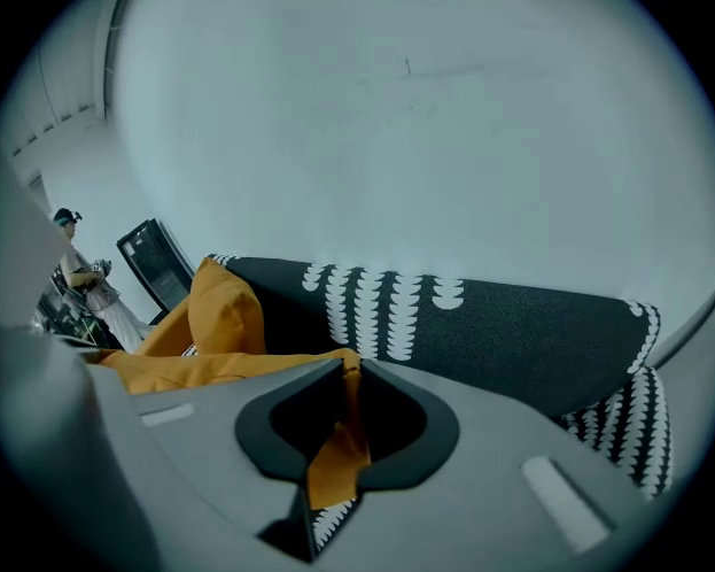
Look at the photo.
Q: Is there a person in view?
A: Yes, on the left.
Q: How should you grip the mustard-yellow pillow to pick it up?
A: Pinch a corner or edge firmly.
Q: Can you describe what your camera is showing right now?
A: A wide-angle view past a gripper shows a black-and-white patterned sofa with mustard-yellow fabric against a pale wall, with a person in a cap off to the left.
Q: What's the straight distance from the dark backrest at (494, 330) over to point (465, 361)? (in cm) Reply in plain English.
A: It comes to 7.0 centimeters.
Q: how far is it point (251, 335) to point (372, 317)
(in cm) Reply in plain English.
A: I'd say 20.9 centimeters.
